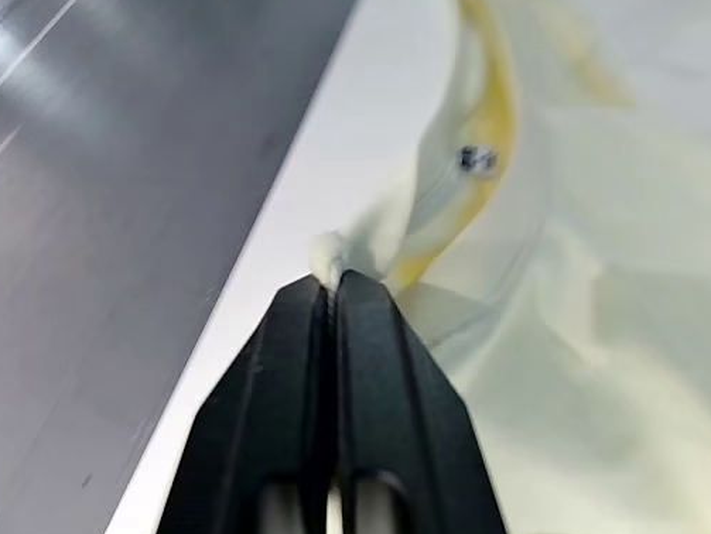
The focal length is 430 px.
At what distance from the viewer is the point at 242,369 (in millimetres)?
67

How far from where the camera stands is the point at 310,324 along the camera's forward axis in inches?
2.85

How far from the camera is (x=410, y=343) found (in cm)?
6.7

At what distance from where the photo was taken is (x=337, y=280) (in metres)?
0.085

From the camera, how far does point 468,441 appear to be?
60 mm
